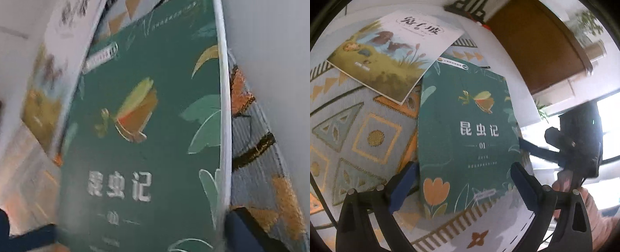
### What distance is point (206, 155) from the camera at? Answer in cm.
12.4

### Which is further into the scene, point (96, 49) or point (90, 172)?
point (96, 49)

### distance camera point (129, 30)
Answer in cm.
19.8

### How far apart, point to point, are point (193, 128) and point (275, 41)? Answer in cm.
6.1

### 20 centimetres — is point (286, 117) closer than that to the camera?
yes

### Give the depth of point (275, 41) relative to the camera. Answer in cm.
12.2

